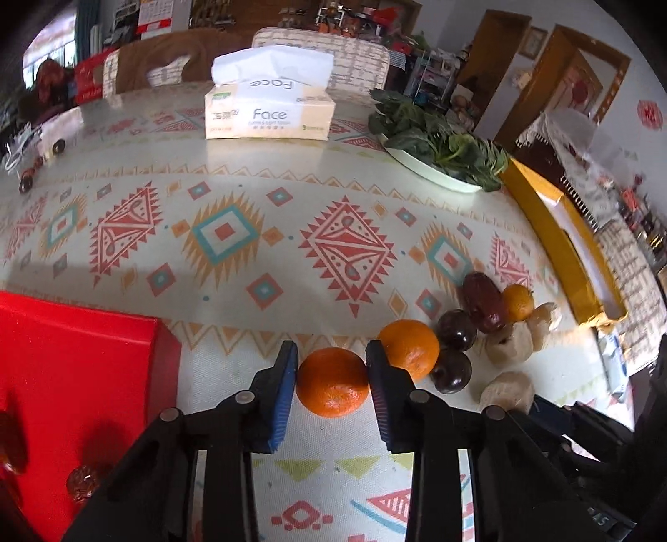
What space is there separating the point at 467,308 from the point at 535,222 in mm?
259

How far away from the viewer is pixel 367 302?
164 millimetres

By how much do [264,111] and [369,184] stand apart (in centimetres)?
13.4

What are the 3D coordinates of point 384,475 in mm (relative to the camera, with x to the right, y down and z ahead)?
(28, 105, 108)

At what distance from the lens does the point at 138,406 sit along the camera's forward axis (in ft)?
0.308

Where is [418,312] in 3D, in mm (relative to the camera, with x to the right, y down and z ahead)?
(59, 22, 169)

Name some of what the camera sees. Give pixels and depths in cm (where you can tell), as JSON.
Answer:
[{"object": "tissue box", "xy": [268, 111], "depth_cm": 21.4}, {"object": "dark red date", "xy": [484, 302], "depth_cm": 15.8}, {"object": "small mandarin", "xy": [517, 302], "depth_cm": 16.8}, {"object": "red tray", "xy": [74, 367]}, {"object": "orange", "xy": [333, 382], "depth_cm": 10.4}, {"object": "yellow box", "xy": [559, 246]}]

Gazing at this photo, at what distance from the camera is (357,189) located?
228 mm

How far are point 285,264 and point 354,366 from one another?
85mm

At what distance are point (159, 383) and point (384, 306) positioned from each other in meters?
0.138

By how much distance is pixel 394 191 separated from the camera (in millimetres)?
240

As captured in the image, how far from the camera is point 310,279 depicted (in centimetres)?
16.4

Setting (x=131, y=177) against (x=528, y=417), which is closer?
(x=528, y=417)

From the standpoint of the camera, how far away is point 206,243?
160 millimetres

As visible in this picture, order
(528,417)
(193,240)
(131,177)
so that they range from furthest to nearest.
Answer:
(131,177), (193,240), (528,417)

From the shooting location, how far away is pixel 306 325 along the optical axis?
146mm

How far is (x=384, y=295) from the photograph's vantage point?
6.70 inches

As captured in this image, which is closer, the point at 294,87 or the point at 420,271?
the point at 420,271
